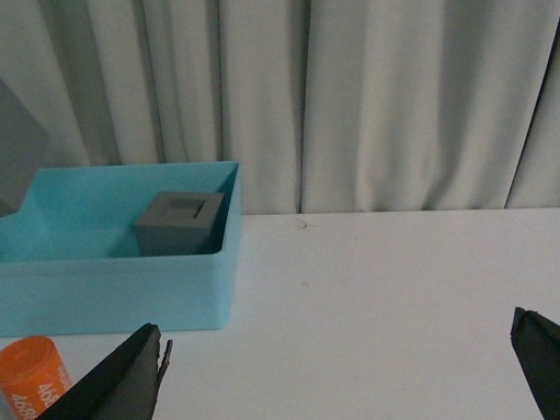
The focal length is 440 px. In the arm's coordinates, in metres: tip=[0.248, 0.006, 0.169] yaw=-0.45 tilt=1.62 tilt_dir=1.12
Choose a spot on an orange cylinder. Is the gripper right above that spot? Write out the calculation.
Orange cylinder: pixel (29, 372)
Where the gripper would land: below the image
Gap right in the image ≈ -0.209 m
Gap up in the image ≈ 0.162 m
Image right, in the arm's axes = (cos(yaw), sin(yaw)) = (cos(-0.45), sin(-0.45)) = (0.900, -0.435)
Image up, in the arm's axes = (-sin(yaw), cos(yaw)) = (0.435, 0.900)
Move = gap right × image right + gap up × image up = -0.209 × (0.900, -0.435) + 0.162 × (0.435, 0.900) = (-0.118, 0.237) m
Goal = tip + move = (0.248, 0.006) + (-0.118, 0.237) = (0.130, 0.243) m
Distance to move = √((-0.118)² + 0.237²) = 0.265 m
Lined up (within 0.02 m)? 0.265 ≥ 0.02, so no
